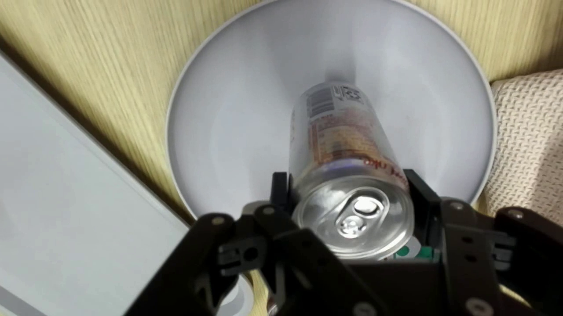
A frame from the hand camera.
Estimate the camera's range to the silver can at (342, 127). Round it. The silver can at (342, 127) lies at roughly 16cm from the camera.
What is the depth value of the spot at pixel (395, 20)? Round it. Seen from the camera, the spot at pixel (395, 20) lies at a depth of 22cm.
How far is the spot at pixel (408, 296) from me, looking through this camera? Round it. From the viewpoint of this photo, the spot at pixel (408, 296) is 8cm away.
